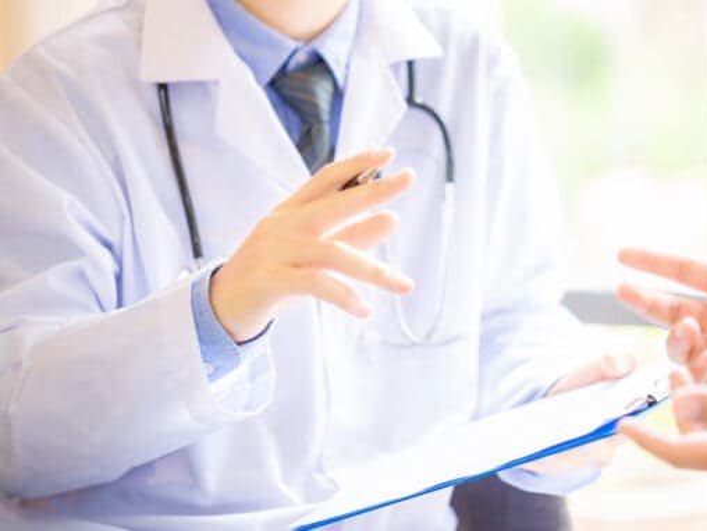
camera depth of the stethoscope located at (447, 204): 1.79 m
range to point (308, 155): 1.75 m
point (286, 141) observed depth: 1.71 m
camera depth of point (131, 174): 1.65 m
sensor-to-point (504, 156) distance: 1.86 m
distance between the stethoscope located at (447, 204) and point (286, 141): 0.17 m
